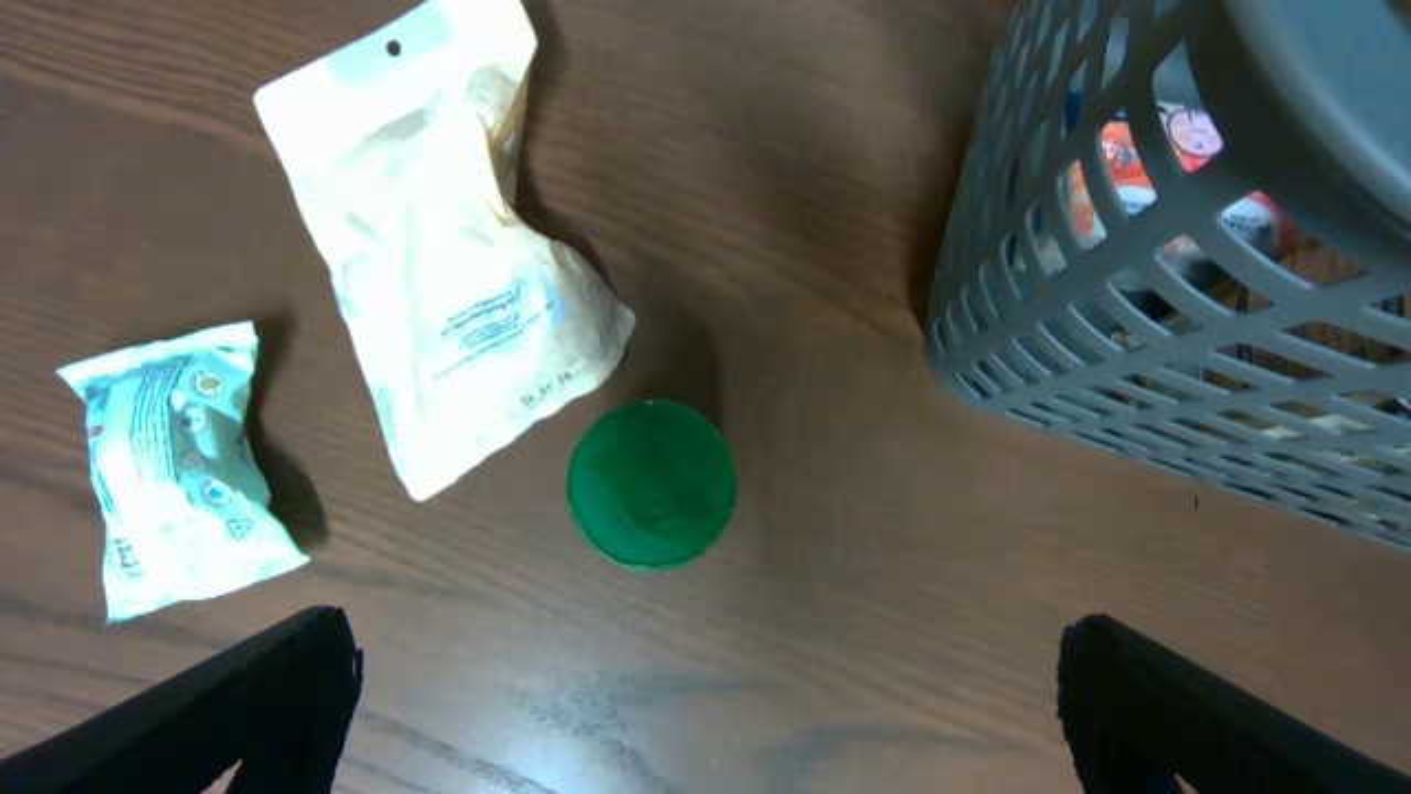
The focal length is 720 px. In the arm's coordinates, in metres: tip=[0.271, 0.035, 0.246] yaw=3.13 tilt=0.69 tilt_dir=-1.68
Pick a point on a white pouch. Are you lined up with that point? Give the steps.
White pouch: at (199, 541)
Where the gripper would land if it went straight down: (659, 590)
Error right in the picture ≈ -0.194 m
Error up in the picture ≈ 0.018 m
Picture right, in the arm's axes = (cos(yaw), sin(yaw)) = (cos(3.13), sin(3.13)) = (-1.000, 0.012)
Picture up, in the arm's axes = (-sin(yaw), cos(yaw)) = (-0.012, -1.000)
Move = error right × picture right + error up × picture up = -0.194 × (-1.000, 0.012) + 0.018 × (-0.012, -1.000) = (0.194, -0.020) m
Goal = tip + move = (0.271, 0.035) + (0.194, -0.020) = (0.465, 0.015) m
Distance to move = √(0.194² + (-0.020)²) = 0.195 m
Lined up (within 0.02 m)? 0.195 ≥ 0.02, so no
